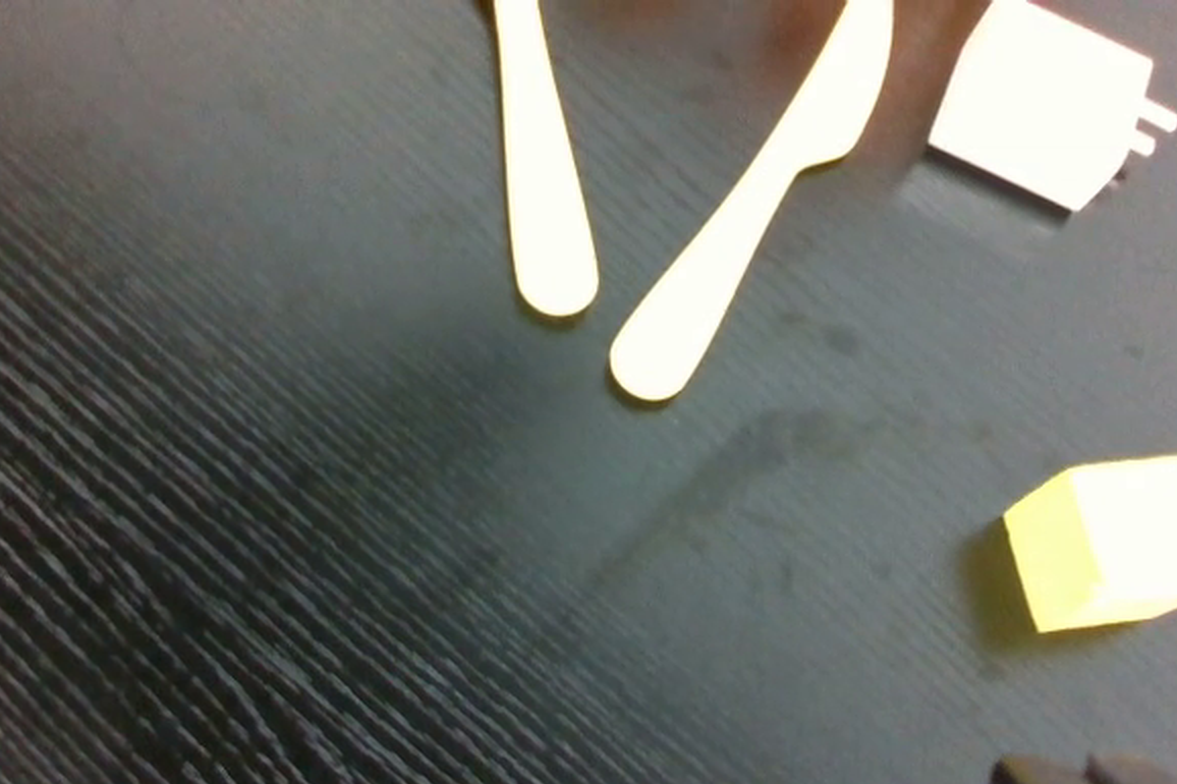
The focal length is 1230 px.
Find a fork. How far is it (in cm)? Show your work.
Position in the image: (542, 163)
Opposite edges: (503, 162), (572, 152)
Size in the image = √((572 - 503)² + (162 - 152)²) = 70 px
True size ≈ 2.0 cm
Depth = focal length × true size / size in the image = 1230 × 2.0 / 70 = 35.1 cm
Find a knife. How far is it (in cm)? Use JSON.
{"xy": [754, 204], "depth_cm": 37.0}
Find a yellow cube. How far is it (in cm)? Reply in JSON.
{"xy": [1118, 540], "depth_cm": 31.3}
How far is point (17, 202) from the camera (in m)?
0.327
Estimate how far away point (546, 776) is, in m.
0.303
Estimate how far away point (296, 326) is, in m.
0.330
